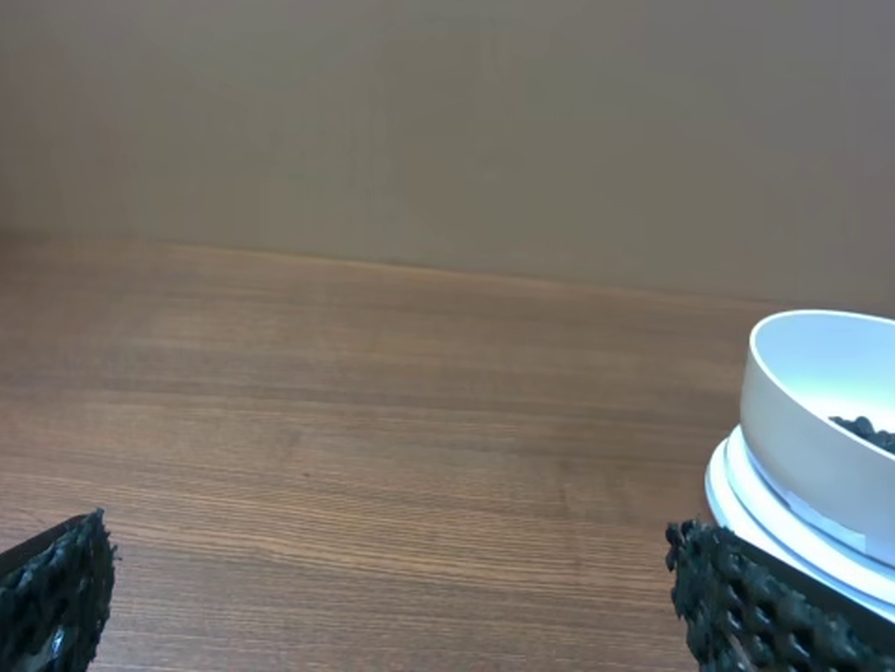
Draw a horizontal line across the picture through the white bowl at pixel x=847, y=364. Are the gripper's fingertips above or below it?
below
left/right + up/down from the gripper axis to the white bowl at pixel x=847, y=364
0.263 m to the right; 0.101 m down
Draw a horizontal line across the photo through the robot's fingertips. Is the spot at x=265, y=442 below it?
no
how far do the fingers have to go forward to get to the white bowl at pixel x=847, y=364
0.246 m
